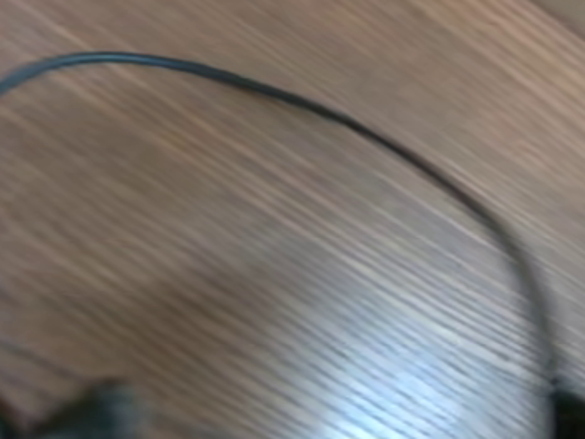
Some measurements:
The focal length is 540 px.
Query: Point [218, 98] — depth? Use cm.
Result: 23.7
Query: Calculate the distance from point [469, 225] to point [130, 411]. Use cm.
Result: 16.1
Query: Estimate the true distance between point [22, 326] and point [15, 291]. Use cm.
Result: 1.3
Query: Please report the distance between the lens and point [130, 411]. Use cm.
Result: 20.9
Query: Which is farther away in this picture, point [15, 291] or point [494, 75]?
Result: point [494, 75]
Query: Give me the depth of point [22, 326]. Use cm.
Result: 21.0
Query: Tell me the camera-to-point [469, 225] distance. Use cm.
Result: 24.1
